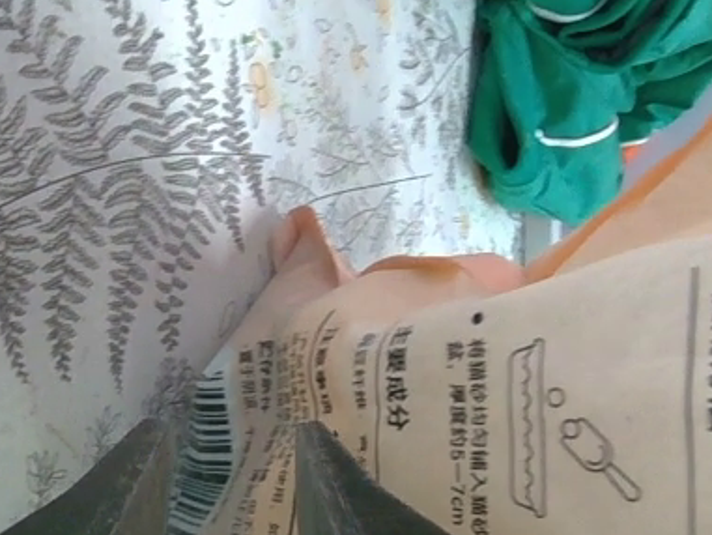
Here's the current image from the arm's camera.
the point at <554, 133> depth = 0.476 m.
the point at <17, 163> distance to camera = 0.159 m.
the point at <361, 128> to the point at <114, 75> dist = 0.148 m.
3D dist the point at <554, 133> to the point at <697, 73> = 0.179 m.
